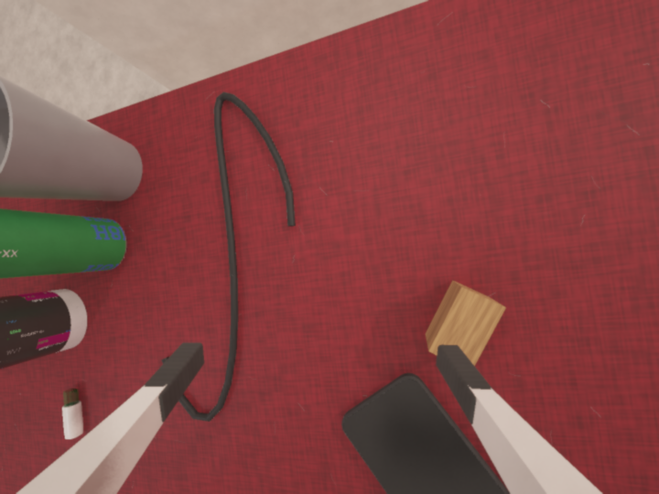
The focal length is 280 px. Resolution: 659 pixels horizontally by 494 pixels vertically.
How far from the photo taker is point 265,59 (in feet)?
0.811

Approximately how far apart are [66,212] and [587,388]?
19.53 inches

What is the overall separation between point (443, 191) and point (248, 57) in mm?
714

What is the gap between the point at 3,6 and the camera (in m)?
1.319

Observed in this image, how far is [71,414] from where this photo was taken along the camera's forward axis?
29.4 cm

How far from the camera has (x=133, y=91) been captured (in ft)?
3.638

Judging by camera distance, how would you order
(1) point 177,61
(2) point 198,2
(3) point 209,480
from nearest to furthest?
(3) point 209,480, (2) point 198,2, (1) point 177,61

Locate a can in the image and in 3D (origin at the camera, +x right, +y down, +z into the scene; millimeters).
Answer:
(58, 243), at (-220, -3, 228)

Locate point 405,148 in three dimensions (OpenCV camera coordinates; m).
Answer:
(0.058, -0.075, 0.215)

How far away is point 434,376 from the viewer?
0.210m

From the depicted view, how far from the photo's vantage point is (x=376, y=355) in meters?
0.221

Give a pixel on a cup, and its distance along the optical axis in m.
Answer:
(59,153), 0.209 m

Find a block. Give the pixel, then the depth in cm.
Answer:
(464, 321), 17.1 cm

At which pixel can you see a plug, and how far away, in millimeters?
(72, 413), 295 millimeters

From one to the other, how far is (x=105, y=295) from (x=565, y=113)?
0.432m

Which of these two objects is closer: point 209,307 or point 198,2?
point 209,307

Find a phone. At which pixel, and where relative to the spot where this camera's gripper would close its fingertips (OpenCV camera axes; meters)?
(416, 443), offset (0.068, 0.094, 0.075)

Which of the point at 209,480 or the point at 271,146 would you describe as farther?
the point at 209,480

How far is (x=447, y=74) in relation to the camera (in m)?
0.207

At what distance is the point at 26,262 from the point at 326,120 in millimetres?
255

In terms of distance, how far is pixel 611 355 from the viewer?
18.1 centimetres

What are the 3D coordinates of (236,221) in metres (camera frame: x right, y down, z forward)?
(-0.084, -0.023, 0.255)
